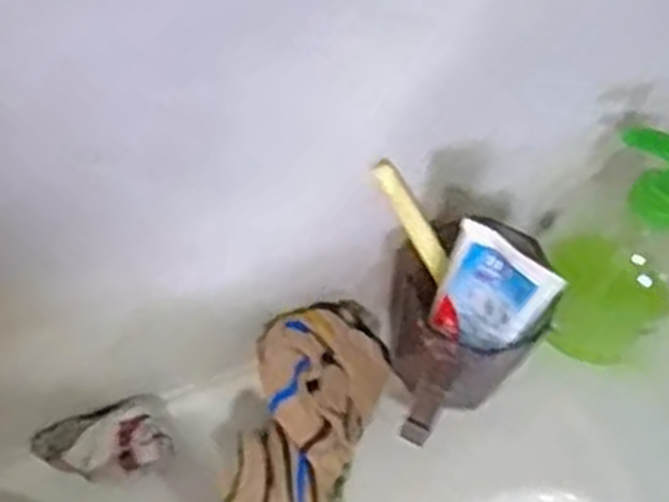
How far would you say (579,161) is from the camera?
0.582 m

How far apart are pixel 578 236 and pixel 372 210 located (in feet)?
0.501

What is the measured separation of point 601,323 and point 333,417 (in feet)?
0.581

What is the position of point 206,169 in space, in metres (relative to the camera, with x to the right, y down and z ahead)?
(-0.054, -0.034, 0.424)

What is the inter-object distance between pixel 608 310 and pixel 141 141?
32.7cm

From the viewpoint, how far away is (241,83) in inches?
15.42

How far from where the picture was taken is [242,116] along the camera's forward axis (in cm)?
40.6

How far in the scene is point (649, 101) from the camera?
0.550 m

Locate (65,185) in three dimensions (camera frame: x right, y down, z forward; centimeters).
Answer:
(-10.7, -2.6, 39.6)

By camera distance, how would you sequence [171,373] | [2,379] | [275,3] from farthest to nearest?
[171,373] > [2,379] > [275,3]

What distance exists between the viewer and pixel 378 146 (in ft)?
1.554

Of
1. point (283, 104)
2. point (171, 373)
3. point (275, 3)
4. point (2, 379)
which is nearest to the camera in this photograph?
point (275, 3)

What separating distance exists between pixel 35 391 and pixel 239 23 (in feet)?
0.837

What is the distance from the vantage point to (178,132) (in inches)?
15.69

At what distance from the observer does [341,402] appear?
54.3 cm

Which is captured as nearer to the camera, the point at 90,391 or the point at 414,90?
the point at 414,90

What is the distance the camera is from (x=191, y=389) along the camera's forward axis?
1.932 feet

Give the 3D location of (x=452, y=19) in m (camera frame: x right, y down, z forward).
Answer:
(0.048, -0.095, 0.419)

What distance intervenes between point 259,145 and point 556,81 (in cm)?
15.8

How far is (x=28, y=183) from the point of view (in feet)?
1.275

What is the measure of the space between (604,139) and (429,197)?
11.5cm

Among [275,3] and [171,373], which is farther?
[171,373]
